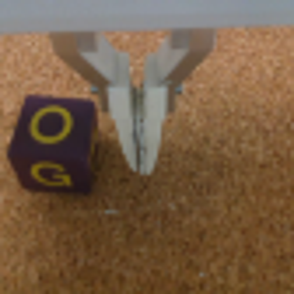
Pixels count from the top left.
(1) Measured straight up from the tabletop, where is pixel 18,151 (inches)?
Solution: about 1.2 in
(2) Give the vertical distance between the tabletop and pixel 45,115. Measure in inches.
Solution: about 1.2 in
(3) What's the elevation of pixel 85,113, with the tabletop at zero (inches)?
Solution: about 1.2 in
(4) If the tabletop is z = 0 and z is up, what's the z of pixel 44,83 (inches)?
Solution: about 0.0 in
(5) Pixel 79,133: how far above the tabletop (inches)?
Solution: about 1.2 in
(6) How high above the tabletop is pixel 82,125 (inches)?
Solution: about 1.2 in
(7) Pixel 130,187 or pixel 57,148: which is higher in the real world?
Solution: pixel 57,148
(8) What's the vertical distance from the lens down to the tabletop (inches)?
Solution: about 6.9 in
